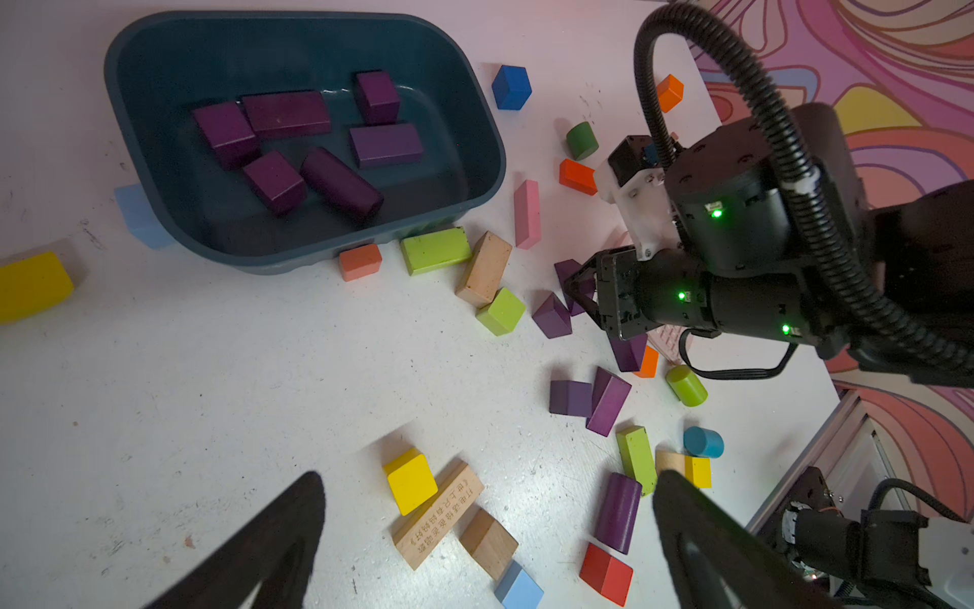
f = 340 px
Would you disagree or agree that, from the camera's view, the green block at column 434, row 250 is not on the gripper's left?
disagree

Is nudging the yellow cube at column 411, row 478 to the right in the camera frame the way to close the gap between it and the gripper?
yes

